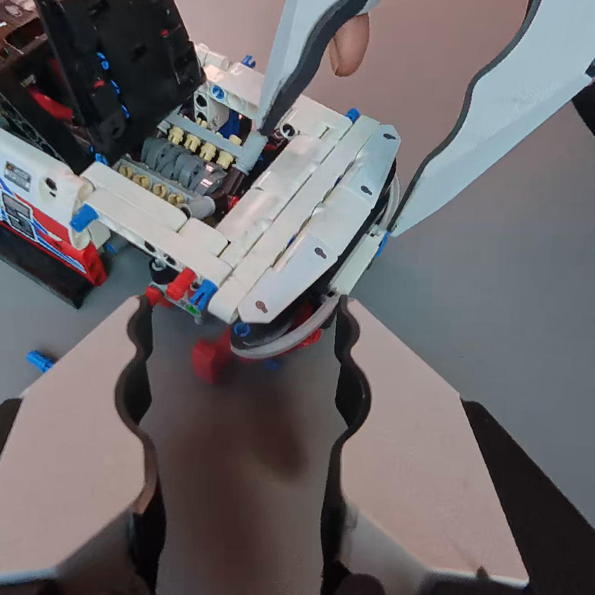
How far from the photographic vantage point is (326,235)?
15.3 centimetres

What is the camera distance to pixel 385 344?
0.366 ft

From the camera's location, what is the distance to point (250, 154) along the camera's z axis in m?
0.175

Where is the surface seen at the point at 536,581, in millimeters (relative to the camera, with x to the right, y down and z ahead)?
(31, 39, 62)

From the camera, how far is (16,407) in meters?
0.081

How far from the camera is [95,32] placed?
0.441 ft

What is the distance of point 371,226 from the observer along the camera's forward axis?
17.0cm

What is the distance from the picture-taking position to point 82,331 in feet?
0.557

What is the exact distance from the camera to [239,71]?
186mm

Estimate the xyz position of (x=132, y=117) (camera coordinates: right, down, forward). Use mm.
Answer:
(-57, -59, 155)

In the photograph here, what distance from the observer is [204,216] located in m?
0.163

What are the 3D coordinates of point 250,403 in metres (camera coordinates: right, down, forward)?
(-0.019, 0.040, 0.164)
